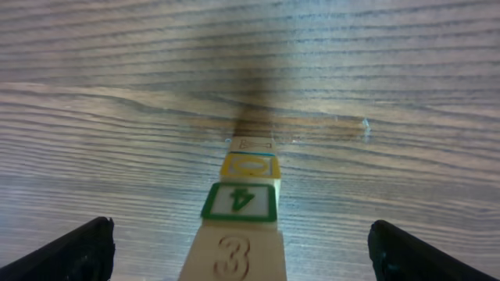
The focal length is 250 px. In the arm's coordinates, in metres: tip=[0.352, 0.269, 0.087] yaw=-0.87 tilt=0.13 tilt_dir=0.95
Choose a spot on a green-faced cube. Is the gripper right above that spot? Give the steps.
Green-faced cube: pixel (240, 202)
Spot straight below the gripper: (252, 150)
Error right in the image ~ -0.003 m
Error up in the image ~ 0.008 m (measured in the arm's xy plane; from this camera angle, the point appears below the landing spot)
Image right, in the arm's axes = (cos(yaw), sin(yaw)) = (cos(-0.87), sin(-0.87)) = (0.645, -0.764)
Image up, in the arm's axes = (-sin(yaw), cos(yaw)) = (0.764, 0.645)
Move = error right * image right + error up * image up = -0.003 * (0.645, -0.764) + 0.008 * (0.764, 0.645) = (0.004, 0.007) m
New position = tip + move = (0.352, 0.269) + (0.004, 0.007) = (0.356, 0.276) m
Length of the move = sqrt(0.004**2 + 0.007**2) = 0.008 m
Lined up (within 0.02 m)? 0.008 < 0.02, so yes
